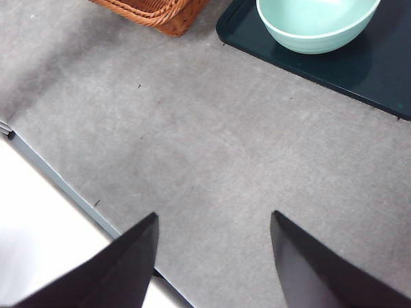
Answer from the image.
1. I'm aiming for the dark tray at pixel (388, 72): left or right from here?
right
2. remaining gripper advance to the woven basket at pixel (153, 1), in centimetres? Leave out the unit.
40
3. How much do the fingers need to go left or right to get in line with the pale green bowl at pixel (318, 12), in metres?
right 0.12
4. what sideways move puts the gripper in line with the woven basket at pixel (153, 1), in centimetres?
left 9
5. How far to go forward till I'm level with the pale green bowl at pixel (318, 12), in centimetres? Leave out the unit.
29
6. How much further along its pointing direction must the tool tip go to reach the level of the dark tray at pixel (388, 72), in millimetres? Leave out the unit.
214
